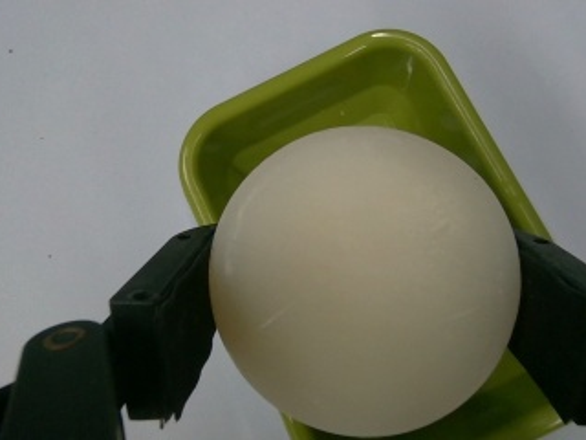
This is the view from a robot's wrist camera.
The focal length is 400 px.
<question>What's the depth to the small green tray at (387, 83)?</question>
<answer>approximately 0.137 m</answer>
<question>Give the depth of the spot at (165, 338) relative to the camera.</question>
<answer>approximately 0.068 m</answer>
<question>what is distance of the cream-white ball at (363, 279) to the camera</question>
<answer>approximately 0.075 m</answer>
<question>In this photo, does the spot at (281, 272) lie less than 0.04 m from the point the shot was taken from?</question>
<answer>nope</answer>
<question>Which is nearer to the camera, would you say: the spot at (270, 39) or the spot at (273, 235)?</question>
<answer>the spot at (273, 235)</answer>
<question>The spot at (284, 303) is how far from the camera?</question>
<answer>approximately 0.078 m</answer>
